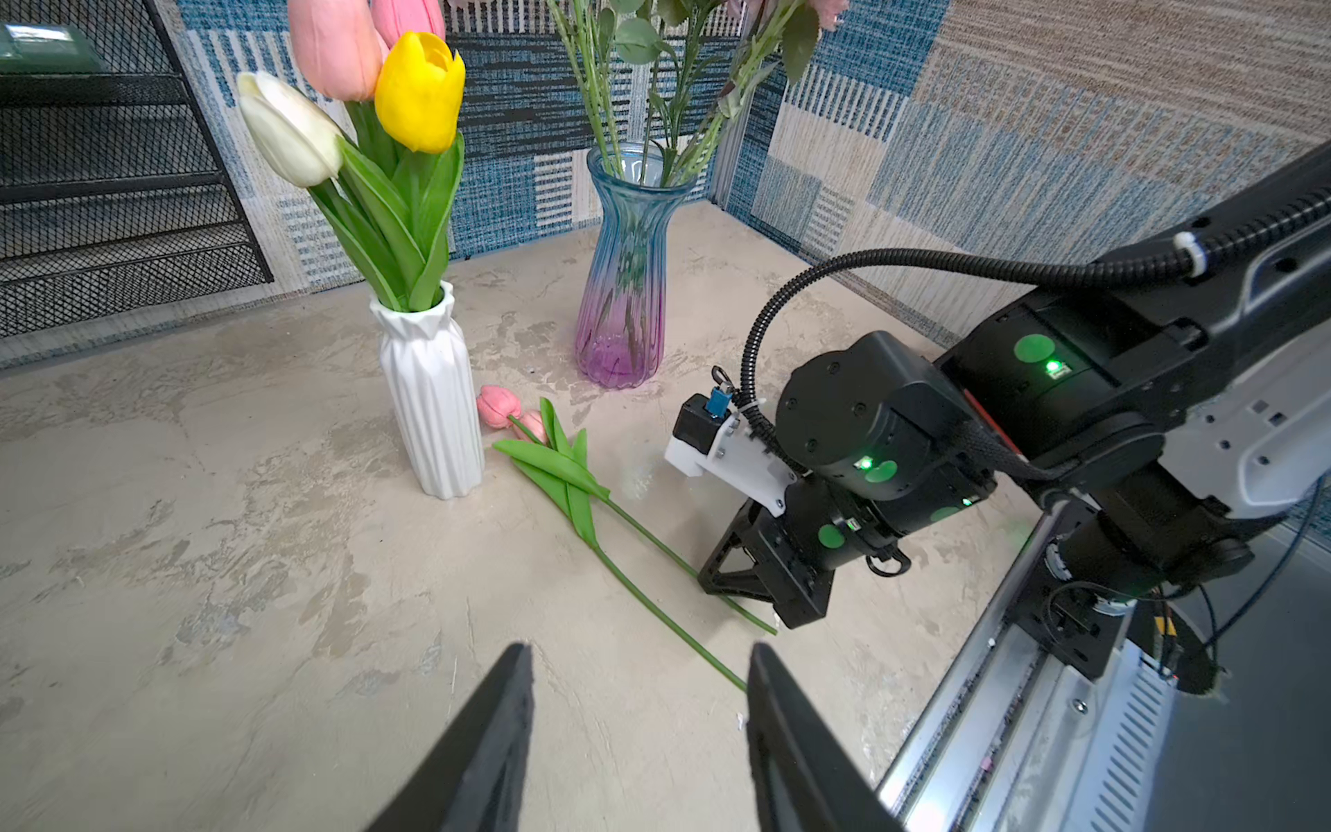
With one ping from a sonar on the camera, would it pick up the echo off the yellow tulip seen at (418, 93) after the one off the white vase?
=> no
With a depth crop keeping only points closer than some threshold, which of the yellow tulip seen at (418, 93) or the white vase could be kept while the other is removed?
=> the yellow tulip
